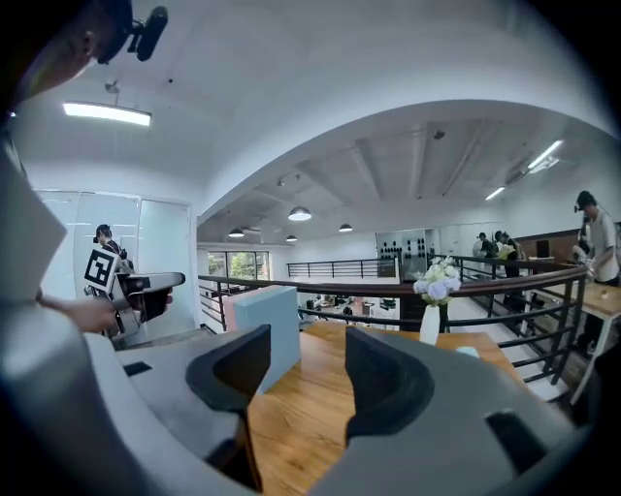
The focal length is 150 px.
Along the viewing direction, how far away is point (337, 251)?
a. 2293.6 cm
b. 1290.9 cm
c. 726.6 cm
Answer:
c.
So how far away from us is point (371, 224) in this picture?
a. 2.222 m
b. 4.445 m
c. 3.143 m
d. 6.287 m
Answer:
d.
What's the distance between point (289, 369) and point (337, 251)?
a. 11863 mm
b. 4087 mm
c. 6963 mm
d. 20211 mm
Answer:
c.
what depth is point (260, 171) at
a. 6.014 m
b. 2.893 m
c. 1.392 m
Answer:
c.
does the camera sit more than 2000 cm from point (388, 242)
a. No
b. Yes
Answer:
a.
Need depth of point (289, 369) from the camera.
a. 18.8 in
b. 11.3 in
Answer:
a.
